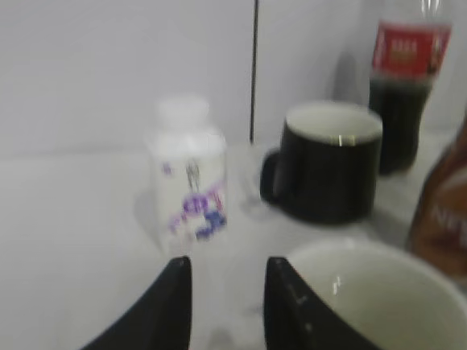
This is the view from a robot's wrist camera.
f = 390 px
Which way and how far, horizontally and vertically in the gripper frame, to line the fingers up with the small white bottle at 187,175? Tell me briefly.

Go 3 cm left and 2 cm down.

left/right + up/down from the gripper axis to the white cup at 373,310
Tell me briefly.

You'd move 7 cm right and 6 cm down.

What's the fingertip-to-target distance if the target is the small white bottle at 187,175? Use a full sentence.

The separation between the fingertips and the small white bottle at 187,175 measures 16 cm.

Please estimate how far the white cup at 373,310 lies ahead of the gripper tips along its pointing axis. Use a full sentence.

Depth-wise, along the approach, the white cup at 373,310 lies in front of the fingers by 7 cm.

